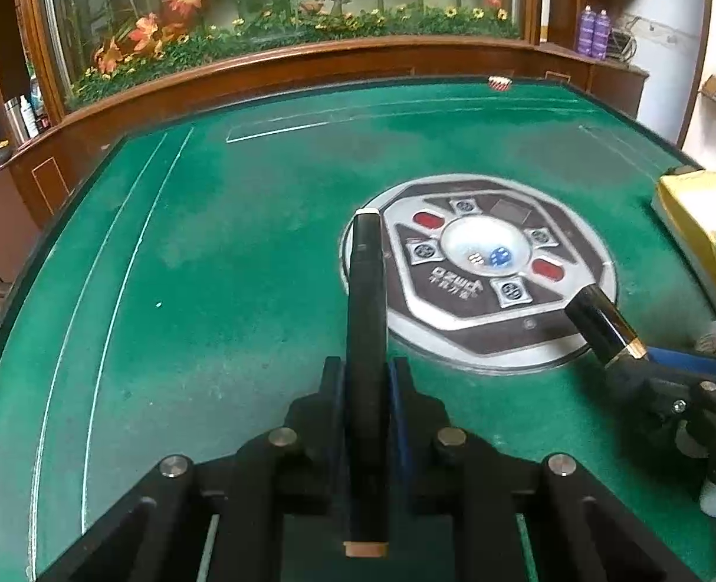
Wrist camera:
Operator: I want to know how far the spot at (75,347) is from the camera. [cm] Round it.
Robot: 19 cm.
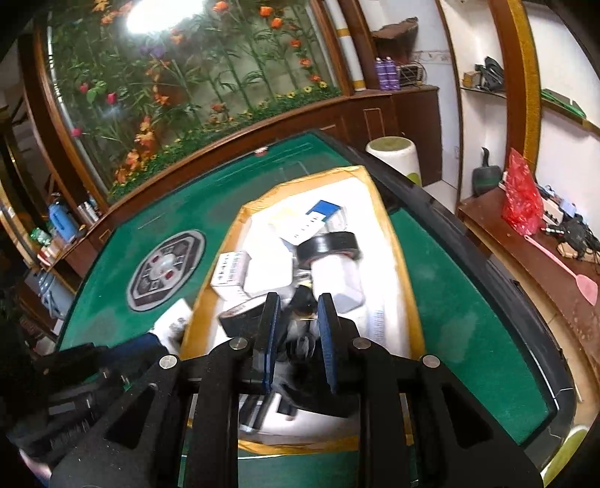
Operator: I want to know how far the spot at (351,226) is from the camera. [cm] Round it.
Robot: 25 cm.
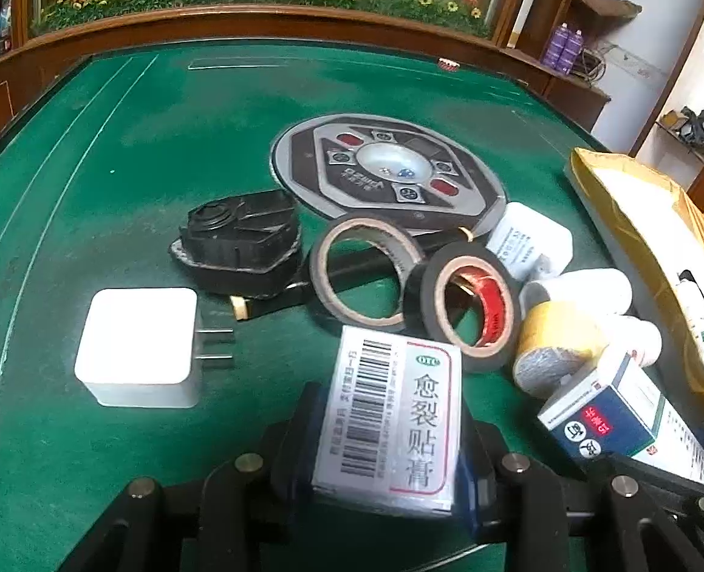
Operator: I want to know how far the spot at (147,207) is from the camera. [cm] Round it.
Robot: 21 cm.
